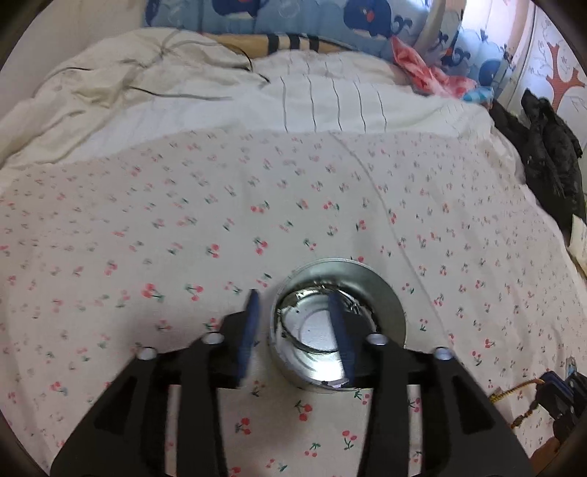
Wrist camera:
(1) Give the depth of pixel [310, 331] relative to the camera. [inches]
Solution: Around 6.6 in.
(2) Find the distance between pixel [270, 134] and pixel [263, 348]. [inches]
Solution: Just about 11.7 in.
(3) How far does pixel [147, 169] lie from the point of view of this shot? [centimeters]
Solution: Maybe 24.9 cm.
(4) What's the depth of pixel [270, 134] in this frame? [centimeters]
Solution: That's 32.6 cm.
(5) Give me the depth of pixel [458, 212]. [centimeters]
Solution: Estimated at 26.9 cm.
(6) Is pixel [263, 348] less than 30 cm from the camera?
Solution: yes
